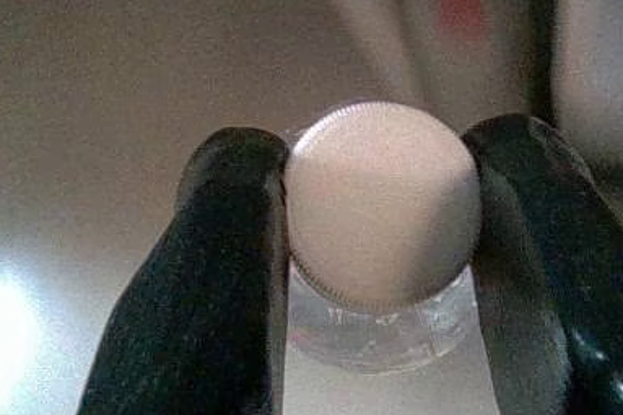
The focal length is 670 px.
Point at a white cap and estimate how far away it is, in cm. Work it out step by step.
Location: (379, 178)
Edges: (382, 103), (382, 310)
Size in pixels = 310 - 103 = 207 px
Physical size: about 2.7 cm
Depth = focal length * physical size / size in pixels = 670 * 2.7 / 207 = 8.7 cm
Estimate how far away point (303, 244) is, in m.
0.09
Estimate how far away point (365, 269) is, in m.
0.08
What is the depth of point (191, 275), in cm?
6.3
